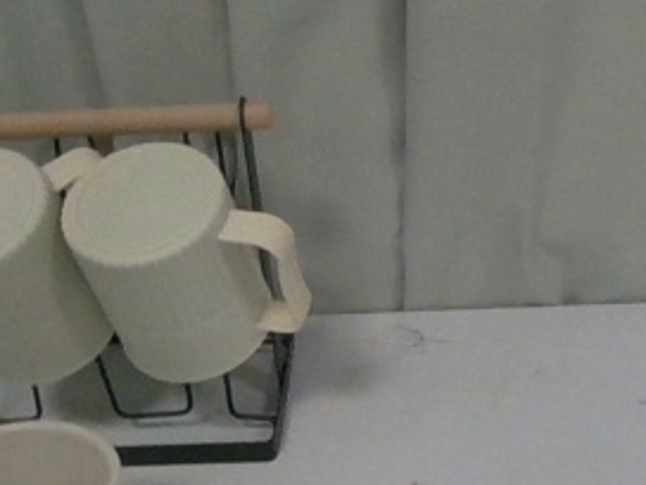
* **distance from camera to pixel (566, 222):** 58.1cm.
* **distance from camera to pixel (62, 300):** 45.5cm.
* **distance from camera to pixel (100, 65):** 53.5cm.
* **distance from camera to pixel (281, 474):** 49.8cm.
* **distance from camera to pixel (184, 388):** 55.5cm.
* **distance from camera to pixel (15, 284):** 43.5cm.
* **measured depth of pixel (625, 312):** 61.3cm.
